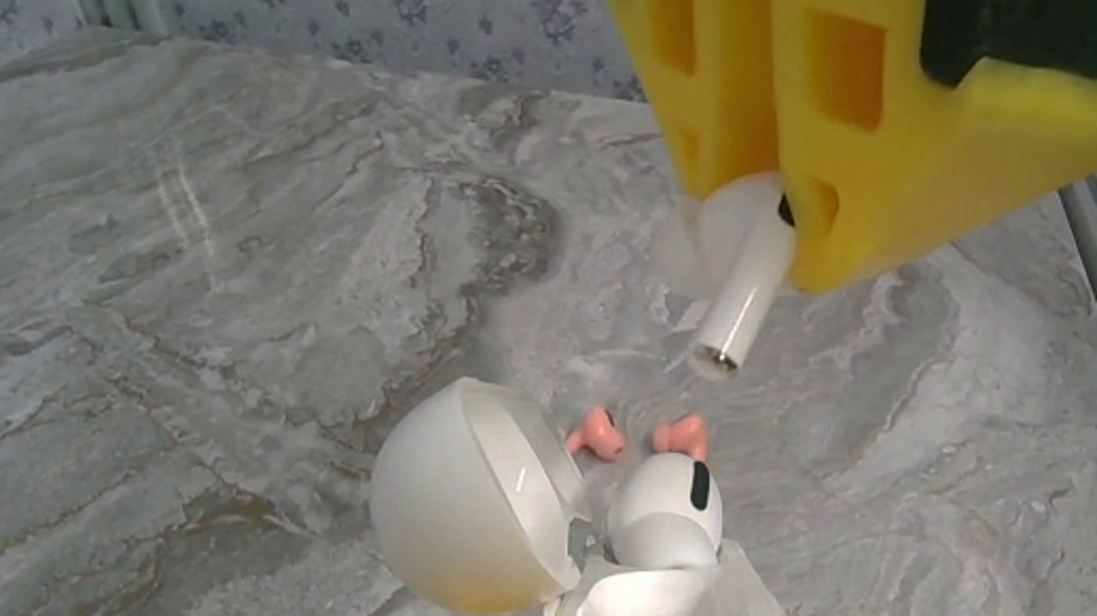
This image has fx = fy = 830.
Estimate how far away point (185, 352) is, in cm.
36.0
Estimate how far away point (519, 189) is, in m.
0.48
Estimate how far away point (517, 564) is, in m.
0.07
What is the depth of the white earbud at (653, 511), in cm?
10.5
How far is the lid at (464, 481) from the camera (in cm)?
7.3
